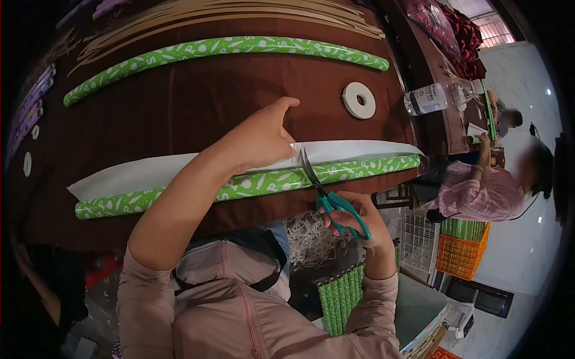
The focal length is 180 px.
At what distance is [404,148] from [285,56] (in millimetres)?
291

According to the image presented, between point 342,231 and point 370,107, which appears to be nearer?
point 342,231

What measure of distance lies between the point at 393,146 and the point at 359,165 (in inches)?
3.96

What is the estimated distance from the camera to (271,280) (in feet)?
1.120

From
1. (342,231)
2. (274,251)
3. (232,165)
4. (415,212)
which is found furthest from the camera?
(415,212)

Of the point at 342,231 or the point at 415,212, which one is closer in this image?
the point at 342,231

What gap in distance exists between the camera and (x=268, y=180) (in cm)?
24.3

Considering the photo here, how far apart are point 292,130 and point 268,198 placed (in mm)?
112

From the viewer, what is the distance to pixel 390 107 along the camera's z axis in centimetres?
34.7

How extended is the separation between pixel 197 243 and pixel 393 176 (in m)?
0.474

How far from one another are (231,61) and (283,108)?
0.137 metres

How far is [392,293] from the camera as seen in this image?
28.3 cm

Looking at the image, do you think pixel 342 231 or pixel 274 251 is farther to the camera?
pixel 274 251

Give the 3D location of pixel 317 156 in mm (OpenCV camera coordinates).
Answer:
(46, -36, 275)

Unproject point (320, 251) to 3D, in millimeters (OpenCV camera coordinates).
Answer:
(223, 478, 1162)

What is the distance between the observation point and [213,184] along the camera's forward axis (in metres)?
0.173

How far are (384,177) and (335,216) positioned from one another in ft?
0.616

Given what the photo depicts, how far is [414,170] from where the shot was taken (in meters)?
0.378

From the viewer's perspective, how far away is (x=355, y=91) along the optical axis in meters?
0.306

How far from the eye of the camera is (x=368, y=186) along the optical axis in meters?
0.336

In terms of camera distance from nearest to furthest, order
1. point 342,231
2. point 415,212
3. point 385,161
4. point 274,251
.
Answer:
point 342,231
point 385,161
point 274,251
point 415,212

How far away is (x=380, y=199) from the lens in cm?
136.8

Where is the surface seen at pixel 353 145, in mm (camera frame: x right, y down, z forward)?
(111, -58, 289)
